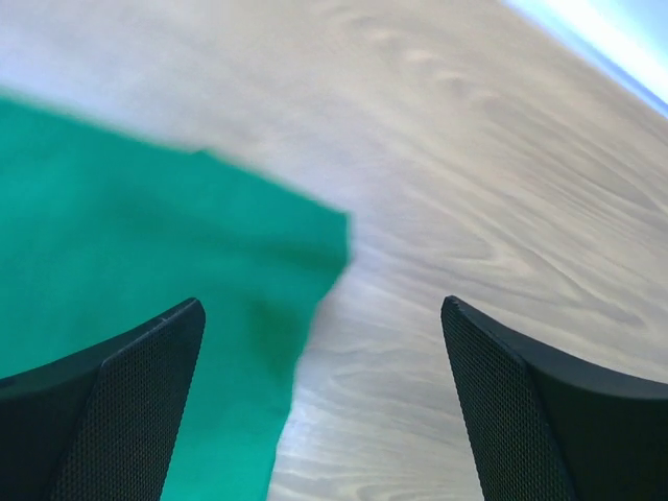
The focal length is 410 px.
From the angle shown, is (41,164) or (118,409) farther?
(41,164)

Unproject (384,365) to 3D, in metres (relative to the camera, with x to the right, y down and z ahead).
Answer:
(0.028, 0.065, 0.236)

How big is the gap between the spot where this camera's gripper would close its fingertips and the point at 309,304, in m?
0.072

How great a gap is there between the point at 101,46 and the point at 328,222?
5.24 inches

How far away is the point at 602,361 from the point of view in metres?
0.276

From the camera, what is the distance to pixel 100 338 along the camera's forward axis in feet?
0.626

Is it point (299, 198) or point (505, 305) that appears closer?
point (299, 198)

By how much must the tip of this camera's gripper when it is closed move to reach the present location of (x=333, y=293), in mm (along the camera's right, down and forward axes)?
(4, 3, 75)

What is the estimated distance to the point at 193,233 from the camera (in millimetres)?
193

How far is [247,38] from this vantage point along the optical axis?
7.85 inches

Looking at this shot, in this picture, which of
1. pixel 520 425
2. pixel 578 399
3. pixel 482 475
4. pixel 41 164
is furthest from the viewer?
pixel 41 164

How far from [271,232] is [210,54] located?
90 millimetres

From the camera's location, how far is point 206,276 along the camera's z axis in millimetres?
196

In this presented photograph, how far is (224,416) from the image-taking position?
0.691 ft

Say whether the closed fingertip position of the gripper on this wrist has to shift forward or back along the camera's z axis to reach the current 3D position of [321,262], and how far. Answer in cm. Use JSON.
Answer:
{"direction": "forward", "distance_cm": 7.0}

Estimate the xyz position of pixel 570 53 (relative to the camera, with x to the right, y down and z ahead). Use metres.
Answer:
(0.142, -0.121, 0.246)

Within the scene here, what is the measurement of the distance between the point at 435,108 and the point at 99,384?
0.680 feet

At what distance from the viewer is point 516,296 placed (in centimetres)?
25.3

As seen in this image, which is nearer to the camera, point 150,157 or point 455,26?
point 150,157

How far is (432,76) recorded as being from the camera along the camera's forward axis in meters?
0.225

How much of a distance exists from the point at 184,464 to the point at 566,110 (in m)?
0.297

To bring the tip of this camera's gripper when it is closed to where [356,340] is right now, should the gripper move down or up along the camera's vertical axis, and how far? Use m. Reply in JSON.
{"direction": "down", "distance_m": 0.030}

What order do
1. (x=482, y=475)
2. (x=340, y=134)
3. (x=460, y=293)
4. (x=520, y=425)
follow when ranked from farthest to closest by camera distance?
(x=460, y=293) > (x=340, y=134) > (x=482, y=475) > (x=520, y=425)

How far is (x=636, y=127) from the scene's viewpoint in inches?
10.38

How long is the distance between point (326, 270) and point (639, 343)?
23.2 centimetres

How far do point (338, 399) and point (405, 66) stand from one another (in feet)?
0.615

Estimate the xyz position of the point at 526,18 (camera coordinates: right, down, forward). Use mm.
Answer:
(110, -136, 236)
